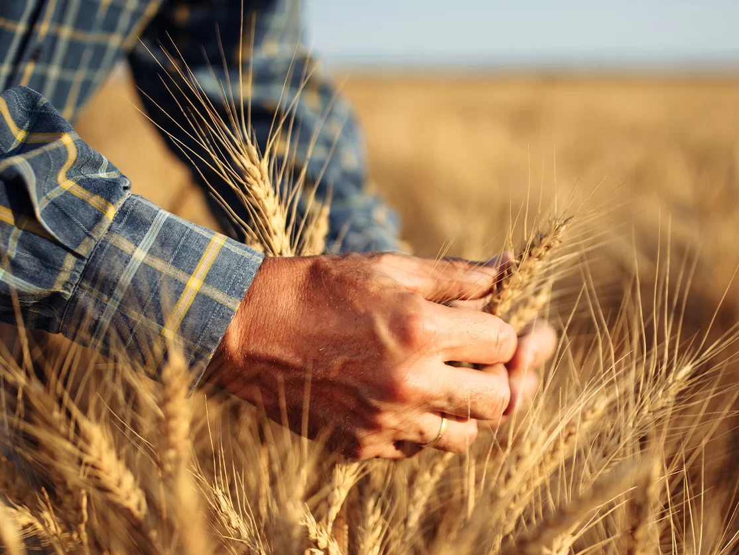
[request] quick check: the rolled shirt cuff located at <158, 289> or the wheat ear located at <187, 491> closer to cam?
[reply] the wheat ear
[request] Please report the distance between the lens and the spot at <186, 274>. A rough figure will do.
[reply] approximately 30 cm
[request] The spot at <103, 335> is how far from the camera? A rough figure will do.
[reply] approximately 30 cm
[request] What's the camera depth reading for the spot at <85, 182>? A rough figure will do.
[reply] approximately 30 cm
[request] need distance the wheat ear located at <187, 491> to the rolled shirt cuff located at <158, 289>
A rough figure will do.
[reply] approximately 13 cm
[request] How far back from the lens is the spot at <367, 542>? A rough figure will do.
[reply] approximately 31 cm
